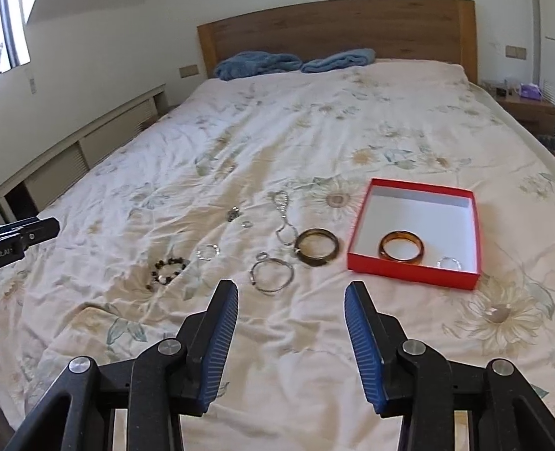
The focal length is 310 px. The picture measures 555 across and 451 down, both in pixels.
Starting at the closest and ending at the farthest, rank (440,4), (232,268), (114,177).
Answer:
(232,268), (114,177), (440,4)

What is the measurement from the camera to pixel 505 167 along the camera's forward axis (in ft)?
1.927

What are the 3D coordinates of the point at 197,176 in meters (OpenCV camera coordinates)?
(-0.222, -0.133, 0.822)

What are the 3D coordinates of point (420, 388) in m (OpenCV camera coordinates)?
(0.035, 0.041, 0.063)

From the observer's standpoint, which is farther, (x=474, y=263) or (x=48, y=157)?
(x=48, y=157)

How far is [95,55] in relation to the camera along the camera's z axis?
1515 millimetres

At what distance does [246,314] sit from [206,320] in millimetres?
360

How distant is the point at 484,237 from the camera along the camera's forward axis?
44.1 cm

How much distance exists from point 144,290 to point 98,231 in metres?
0.296

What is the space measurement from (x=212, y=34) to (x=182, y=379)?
228.5cm

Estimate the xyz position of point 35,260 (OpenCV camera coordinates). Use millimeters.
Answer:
(-646, 103, 630)

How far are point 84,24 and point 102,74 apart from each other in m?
0.381

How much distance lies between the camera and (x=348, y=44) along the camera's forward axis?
164.5 cm

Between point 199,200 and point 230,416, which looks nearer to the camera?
point 230,416

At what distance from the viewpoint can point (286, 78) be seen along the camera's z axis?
4.927 feet

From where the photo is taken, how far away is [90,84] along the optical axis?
153.6cm

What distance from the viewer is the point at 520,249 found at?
1.287 ft

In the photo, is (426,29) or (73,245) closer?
(73,245)

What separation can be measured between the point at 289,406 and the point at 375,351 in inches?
11.22

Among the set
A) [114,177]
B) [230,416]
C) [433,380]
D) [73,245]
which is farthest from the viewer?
[114,177]

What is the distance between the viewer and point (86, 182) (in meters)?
1.026

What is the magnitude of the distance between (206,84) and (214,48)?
46.7 cm

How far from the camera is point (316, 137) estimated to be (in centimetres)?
90.0
